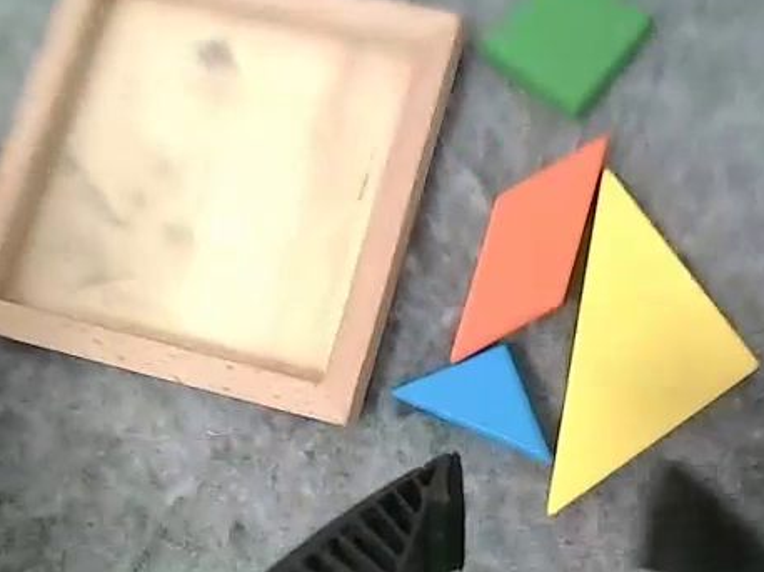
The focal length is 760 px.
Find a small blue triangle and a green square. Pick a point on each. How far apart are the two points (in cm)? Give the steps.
Small blue triangle: at (479, 397), depth ≈ 20.4 cm
Green square: at (566, 40), depth ≈ 21.8 cm
Offset in the image plane ≈ 10.5 cm
Depth offset = 21.8 - 20.4 = 1.4 cm
Distance = sqrt(offset in the image plane^2 + depth offset^2) = sqrt(10.5^2 + 1.4^2) = 10.6 cm
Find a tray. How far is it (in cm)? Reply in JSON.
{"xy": [397, 225], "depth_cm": 21.3}
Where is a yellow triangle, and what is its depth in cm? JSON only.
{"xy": [638, 329], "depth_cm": 20.8}
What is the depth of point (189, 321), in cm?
22.5
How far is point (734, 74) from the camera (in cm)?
21.5
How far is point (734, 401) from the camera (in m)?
0.205
